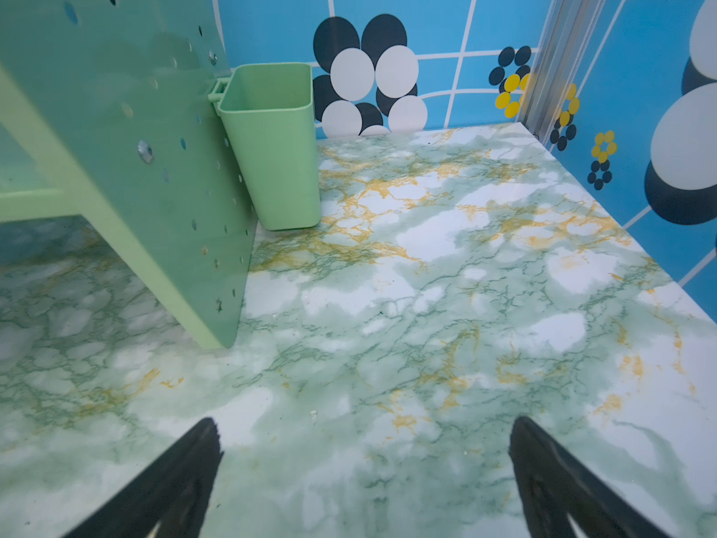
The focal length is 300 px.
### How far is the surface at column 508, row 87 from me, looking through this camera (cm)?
39.8

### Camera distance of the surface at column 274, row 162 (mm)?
213

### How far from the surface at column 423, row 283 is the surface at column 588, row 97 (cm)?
32.2

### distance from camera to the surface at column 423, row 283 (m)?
0.232

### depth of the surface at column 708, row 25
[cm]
22.8

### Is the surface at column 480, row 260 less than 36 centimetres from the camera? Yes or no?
yes

